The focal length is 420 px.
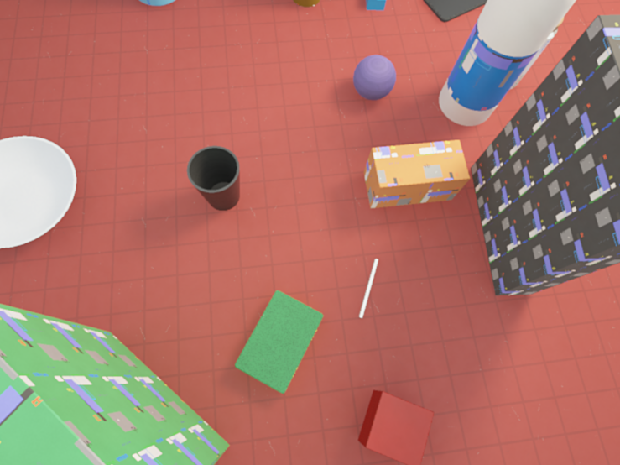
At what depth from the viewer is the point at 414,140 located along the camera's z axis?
66.1 centimetres

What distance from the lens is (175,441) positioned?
379 mm

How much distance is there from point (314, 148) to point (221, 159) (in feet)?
0.502

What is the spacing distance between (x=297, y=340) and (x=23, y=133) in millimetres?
518

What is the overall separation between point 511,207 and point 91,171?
588 millimetres

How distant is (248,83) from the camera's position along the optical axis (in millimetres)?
685

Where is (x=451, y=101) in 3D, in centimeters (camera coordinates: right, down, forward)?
(21.9, -20.4, 64.8)

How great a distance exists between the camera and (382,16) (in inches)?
29.23

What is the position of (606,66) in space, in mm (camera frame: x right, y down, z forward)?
(260, -146, 366)

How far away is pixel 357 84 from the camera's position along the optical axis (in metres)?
0.645

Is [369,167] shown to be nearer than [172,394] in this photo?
No

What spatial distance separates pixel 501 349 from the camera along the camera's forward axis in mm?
561

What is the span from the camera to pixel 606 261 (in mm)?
418

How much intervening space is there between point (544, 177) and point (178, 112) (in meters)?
0.524

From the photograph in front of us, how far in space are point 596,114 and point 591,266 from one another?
0.513 ft

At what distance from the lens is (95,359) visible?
406 mm

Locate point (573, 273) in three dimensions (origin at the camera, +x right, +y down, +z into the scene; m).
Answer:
(0.291, 0.045, 0.464)

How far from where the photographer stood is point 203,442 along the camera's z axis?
439 millimetres

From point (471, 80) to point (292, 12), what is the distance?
346mm
